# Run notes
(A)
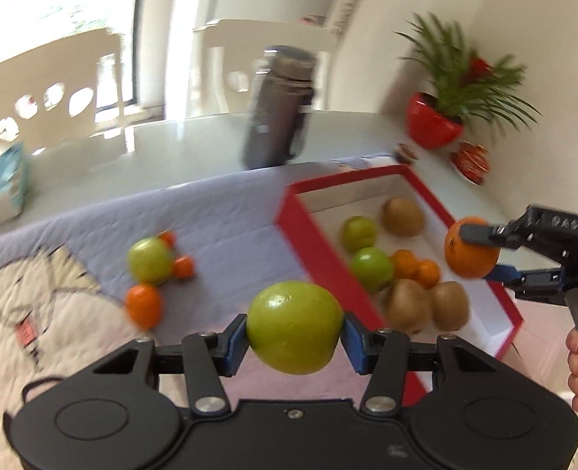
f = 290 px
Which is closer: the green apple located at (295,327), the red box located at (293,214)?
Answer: The green apple is closest.
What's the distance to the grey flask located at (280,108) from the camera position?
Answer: Close to 350 millimeters.
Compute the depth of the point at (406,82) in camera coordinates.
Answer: Roughly 640 millimeters from the viewpoint.
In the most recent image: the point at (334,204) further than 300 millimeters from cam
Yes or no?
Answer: Yes
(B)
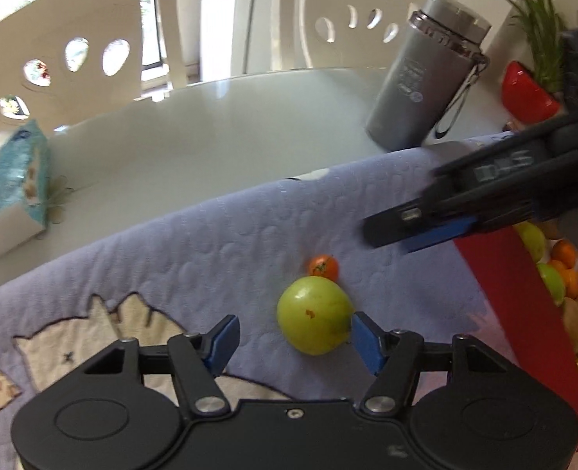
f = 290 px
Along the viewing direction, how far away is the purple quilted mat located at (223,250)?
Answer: It's roughly 194 millimeters from the lens.
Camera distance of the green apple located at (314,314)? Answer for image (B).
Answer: Its depth is about 152 millimeters.
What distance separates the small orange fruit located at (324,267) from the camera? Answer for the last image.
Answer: Roughly 190 millimeters.
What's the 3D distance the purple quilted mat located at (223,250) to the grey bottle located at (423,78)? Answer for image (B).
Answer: roughly 234 millimeters
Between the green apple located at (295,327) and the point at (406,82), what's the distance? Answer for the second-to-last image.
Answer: My estimate is 742 millimeters.
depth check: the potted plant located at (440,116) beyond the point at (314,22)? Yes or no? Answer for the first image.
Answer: No
